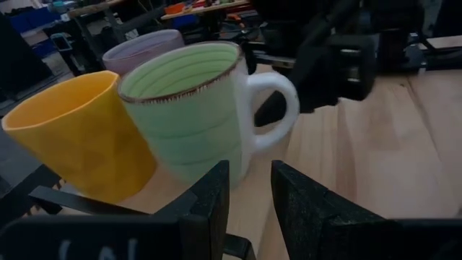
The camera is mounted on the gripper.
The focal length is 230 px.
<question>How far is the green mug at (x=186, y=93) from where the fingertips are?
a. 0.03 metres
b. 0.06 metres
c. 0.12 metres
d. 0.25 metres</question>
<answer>b</answer>
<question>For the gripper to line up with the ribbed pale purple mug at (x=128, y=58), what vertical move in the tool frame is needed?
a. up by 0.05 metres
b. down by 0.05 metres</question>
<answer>a</answer>
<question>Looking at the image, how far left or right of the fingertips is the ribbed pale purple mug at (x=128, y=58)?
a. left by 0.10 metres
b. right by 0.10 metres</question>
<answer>a</answer>
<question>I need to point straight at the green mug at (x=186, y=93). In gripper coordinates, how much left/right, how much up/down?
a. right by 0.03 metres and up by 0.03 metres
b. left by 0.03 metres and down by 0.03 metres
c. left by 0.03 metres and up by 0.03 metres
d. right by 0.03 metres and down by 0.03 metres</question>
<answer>c</answer>
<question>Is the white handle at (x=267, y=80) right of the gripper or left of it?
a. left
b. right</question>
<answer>b</answer>
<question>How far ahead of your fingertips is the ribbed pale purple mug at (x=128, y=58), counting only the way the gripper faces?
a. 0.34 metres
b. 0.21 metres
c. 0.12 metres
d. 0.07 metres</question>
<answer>c</answer>
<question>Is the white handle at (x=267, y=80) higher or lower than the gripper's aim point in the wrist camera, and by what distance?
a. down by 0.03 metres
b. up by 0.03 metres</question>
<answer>b</answer>
